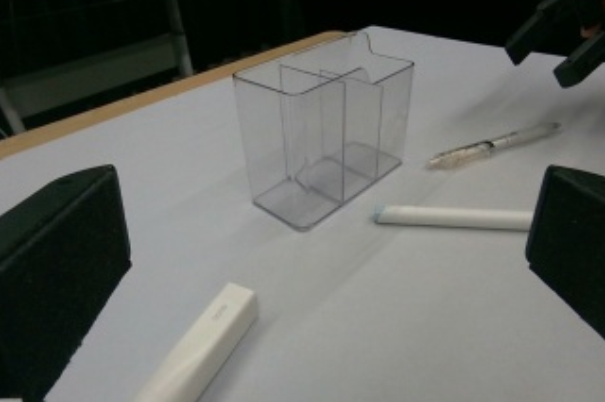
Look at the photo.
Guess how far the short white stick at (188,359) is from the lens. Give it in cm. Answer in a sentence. The depth of the short white stick at (188,359) is 18.7 centimetres.
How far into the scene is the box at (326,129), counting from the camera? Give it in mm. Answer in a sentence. Looking through the camera, the box at (326,129) is about 257 millimetres away.
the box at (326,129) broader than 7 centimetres Yes
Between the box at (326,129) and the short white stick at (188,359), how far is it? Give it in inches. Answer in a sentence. The straight-line distance between the short white stick at (188,359) and the box at (326,129) is 6.0 inches.
